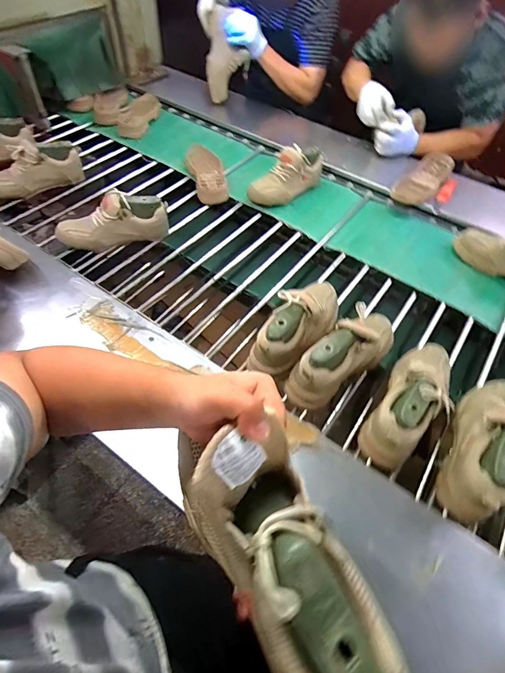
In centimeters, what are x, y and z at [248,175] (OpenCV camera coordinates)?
(-1.6, -64.3, 147.7)

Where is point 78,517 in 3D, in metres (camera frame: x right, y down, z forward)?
(-0.595, 0.619, 1.267)

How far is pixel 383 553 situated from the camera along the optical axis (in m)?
0.568

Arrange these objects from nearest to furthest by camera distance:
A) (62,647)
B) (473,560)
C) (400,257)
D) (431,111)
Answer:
(62,647) → (473,560) → (400,257) → (431,111)

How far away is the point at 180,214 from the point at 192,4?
1.207 m

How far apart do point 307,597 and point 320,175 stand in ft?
4.192

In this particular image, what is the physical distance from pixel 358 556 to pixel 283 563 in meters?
0.410

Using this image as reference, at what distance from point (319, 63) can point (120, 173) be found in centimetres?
99.8

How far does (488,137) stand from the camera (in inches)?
52.84

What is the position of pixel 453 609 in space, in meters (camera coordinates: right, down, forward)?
(0.299, 0.405, 0.550)

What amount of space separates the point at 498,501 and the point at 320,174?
3.546 ft

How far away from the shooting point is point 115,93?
1709 millimetres

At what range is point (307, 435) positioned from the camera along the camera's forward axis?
0.664m

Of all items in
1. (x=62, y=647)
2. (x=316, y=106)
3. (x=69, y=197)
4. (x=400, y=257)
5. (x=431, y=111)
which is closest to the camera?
(x=62, y=647)

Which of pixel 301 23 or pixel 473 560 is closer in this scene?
pixel 473 560

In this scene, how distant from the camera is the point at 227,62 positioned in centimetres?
148.9

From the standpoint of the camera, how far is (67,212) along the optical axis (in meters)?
1.222

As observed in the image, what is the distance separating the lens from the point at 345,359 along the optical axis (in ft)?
2.306

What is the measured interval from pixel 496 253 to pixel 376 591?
2.876ft

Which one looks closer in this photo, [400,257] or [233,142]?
[400,257]

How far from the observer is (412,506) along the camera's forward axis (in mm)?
602

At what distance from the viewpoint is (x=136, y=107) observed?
4.781 feet

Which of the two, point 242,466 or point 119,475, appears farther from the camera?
point 119,475
